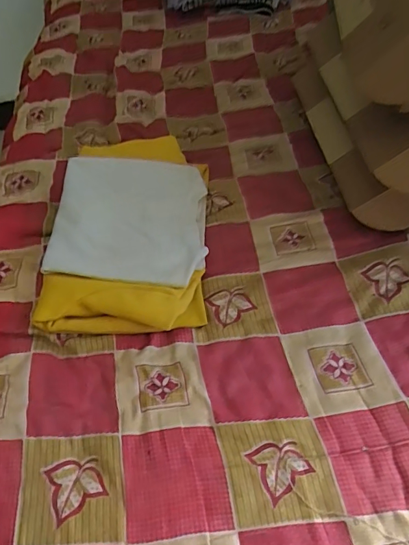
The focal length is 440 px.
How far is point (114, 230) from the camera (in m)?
0.596
